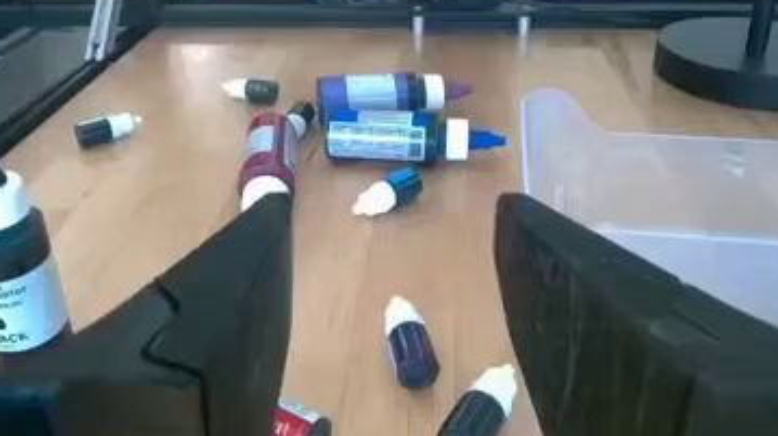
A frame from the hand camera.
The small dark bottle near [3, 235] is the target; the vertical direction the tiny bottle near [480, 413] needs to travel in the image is up.
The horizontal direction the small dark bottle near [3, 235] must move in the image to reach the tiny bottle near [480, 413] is right.
